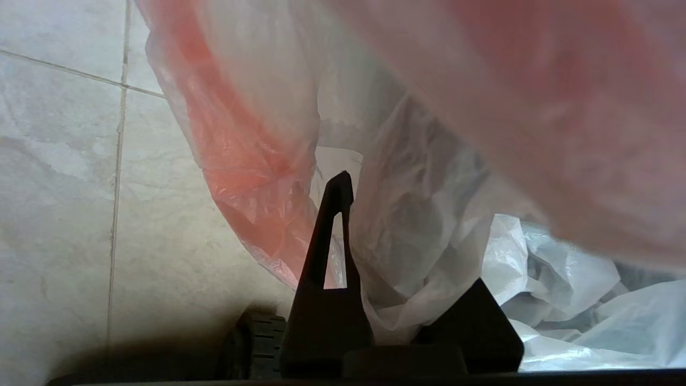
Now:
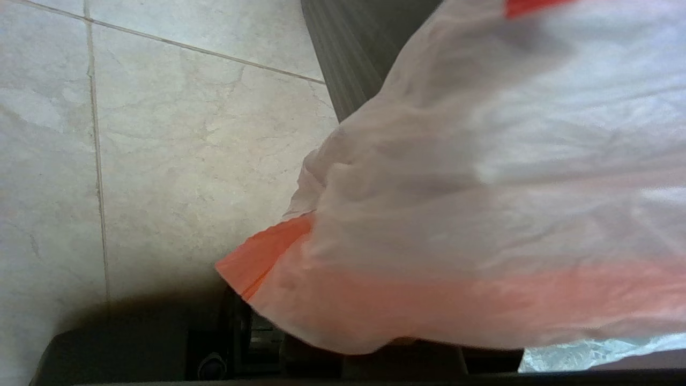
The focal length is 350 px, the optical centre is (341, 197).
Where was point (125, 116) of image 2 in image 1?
[146, 168]
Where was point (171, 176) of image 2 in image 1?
[182, 223]
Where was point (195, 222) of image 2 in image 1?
[201, 267]
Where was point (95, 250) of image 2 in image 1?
[101, 292]
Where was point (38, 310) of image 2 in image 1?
[36, 353]
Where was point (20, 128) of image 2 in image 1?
[49, 177]
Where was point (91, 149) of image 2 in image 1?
[110, 197]
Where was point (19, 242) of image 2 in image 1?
[30, 283]
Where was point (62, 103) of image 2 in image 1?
[91, 156]
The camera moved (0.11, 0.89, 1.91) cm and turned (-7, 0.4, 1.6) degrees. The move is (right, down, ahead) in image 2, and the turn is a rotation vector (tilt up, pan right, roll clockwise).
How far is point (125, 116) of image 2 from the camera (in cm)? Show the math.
Same point in image 1: (146, 168)
Lens distortion: small
Without the rotation = (146, 168) rotated by (7, -0.4, -1.6) degrees = (138, 130)
Parallax in y = 130 - 116 = 14 px
Pixels from centre = 130 - 197 = -67 px
Depth = (focal length × move down - pixels from centre × move ahead) / parallax = (350 × 0.89 - (-67) × 1.91) / 14 = (311.5 - (-127.97)) / 14 = 439.47 / 14 = 31.4 cm
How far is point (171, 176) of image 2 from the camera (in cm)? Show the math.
Same point in image 1: (182, 223)
Lens distortion: small
Without the rotation = (182, 223) rotated by (7, -0.4, -1.6) degrees = (180, 185)
Parallax in x = 180 - 171 = 9 px, too small to triangulate
Depth ≈ 37.3 cm
